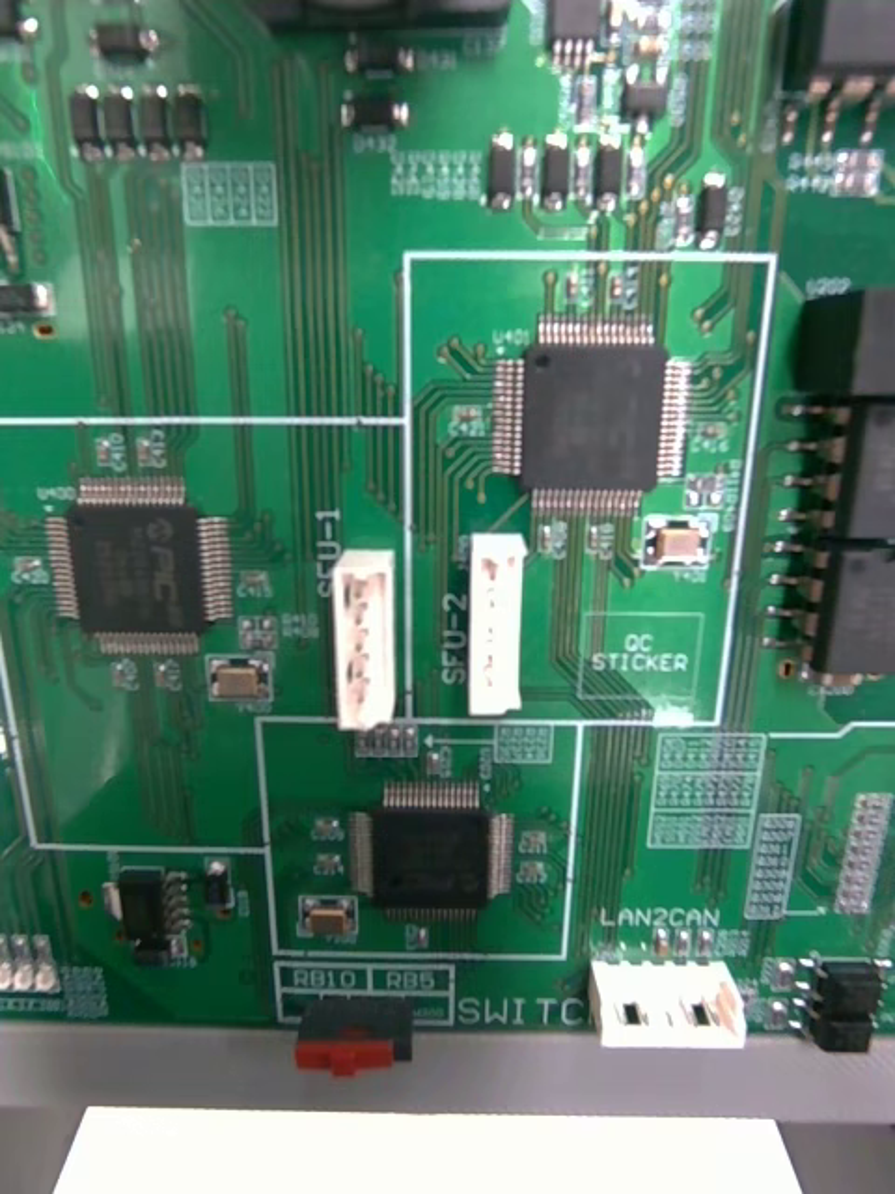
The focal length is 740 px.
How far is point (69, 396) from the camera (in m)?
0.05
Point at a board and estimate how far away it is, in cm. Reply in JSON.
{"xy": [297, 325], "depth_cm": 5.0}
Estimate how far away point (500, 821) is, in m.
0.06
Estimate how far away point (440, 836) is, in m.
0.06
